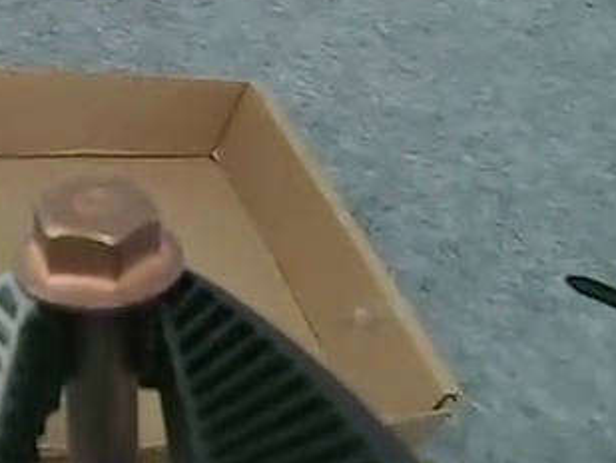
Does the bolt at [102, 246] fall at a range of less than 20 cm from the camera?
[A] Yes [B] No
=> [A] Yes
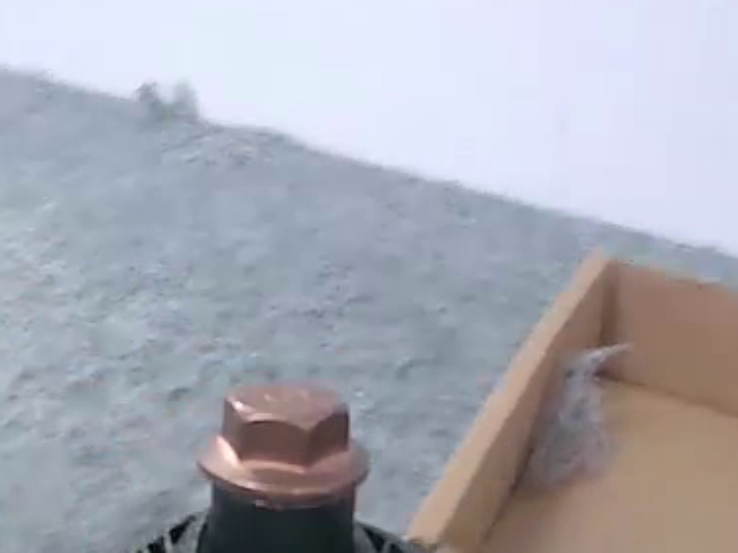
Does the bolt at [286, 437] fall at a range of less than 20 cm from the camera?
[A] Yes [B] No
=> [A] Yes
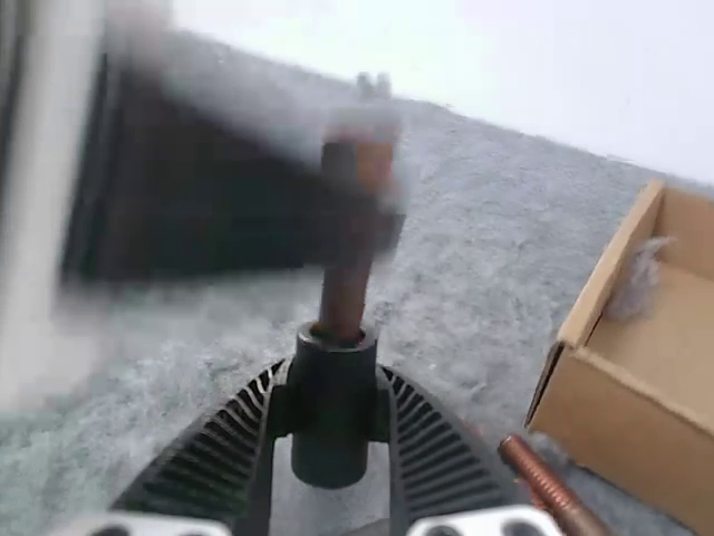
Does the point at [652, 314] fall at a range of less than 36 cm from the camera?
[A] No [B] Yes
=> [B] Yes
